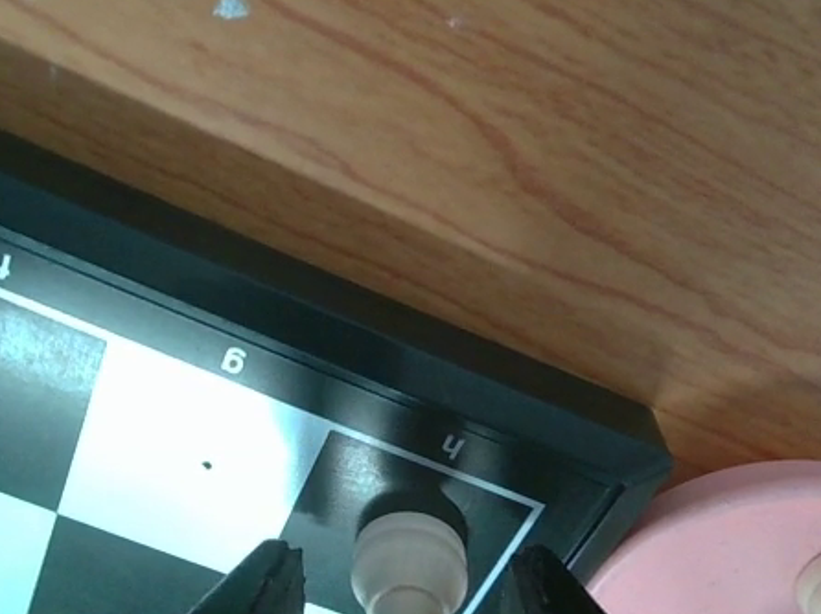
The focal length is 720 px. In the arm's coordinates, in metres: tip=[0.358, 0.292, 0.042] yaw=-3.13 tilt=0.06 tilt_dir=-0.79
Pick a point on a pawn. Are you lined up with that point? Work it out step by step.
Pawn: pixel (407, 554)
Where the gripper would land: (410, 583)
Gap right in the image ≈ 0.000 m
Gap up in the image ≈ 0.001 m
Image right, in the arm's axes = (cos(yaw), sin(yaw)) = (cos(-3.13), sin(-3.13)) = (-1.000, -0.012)
Image up, in the arm's axes = (-sin(yaw), cos(yaw)) = (0.012, -1.000)
Move = gap right * image right + gap up * image up = 0.000 * (-1.000, -0.012) + 0.001 * (0.012, -1.000) = (0.000, -0.001) m
Target = tip + move = (0.358, 0.292) + (0.000, -0.001) = (0.358, 0.291) m
Distance to move = sqrt(0.000^2 + (-0.001)^2) = 0.001 m
Lined up (within 0.02 m)? 0.001 < 0.02, so yes
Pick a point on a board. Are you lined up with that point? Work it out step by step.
Board: pixel (83, 394)
Where the gripper would land: (410, 583)
Gap right in the image ≈ -0.045 m
Gap up in the image ≈ 0.022 m
Image right, in the arm's axes = (cos(yaw), sin(yaw)) = (cos(-3.13), sin(-3.13)) = (-1.000, -0.012)
Image up, in the arm's axes = (-sin(yaw), cos(yaw)) = (0.012, -1.000)
Move = gap right * image right + gap up * image up = -0.045 * (-1.000, -0.012) + 0.022 * (0.012, -1.000) = (0.045, -0.021) m
Target = tip + move = (0.358, 0.292) + (0.045, -0.021) = (0.403, 0.271) m
Distance to move = sqrt(0.045^2 + (-0.021)^2) = 0.050 m
Lined up (within 0.02 m)? 0.050 >= 0.02, so no
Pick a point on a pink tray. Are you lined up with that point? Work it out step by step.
Pink tray: pixel (698, 585)
Where the gripper would land: (410, 583)
Gap right in the image ≈ 0.050 m
Gap up in the image ≈ -0.023 m
Image right, in the arm's axes = (cos(yaw), sin(yaw)) = (cos(-3.13), sin(-3.13)) = (-1.000, -0.012)
Image up, in the arm's axes = (-sin(yaw), cos(yaw)) = (0.012, -1.000)
Move = gap right * image right + gap up * image up = 0.050 * (-1.000, -0.012) + (-0.023) * (0.012, -1.000) = (-0.050, 0.022) m
Target = tip + move = (0.358, 0.292) + (-0.050, 0.022) = (0.308, 0.314) m
Distance to move = sqrt((-0.050)^2 + 0.022^2) = 0.055 m
Lined up (within 0.02 m)? 0.055 >= 0.02, so no
